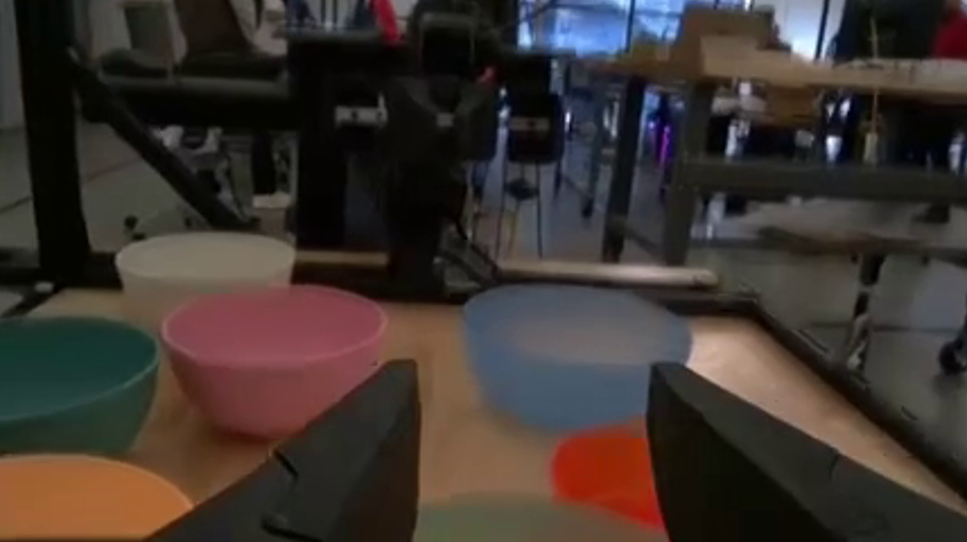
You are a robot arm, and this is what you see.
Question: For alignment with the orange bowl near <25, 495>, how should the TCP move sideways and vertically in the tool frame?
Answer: Just 205mm left and 157mm down.

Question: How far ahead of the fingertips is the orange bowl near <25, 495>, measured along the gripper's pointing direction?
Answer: Close to 176mm.

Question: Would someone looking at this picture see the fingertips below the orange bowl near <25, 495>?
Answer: No.

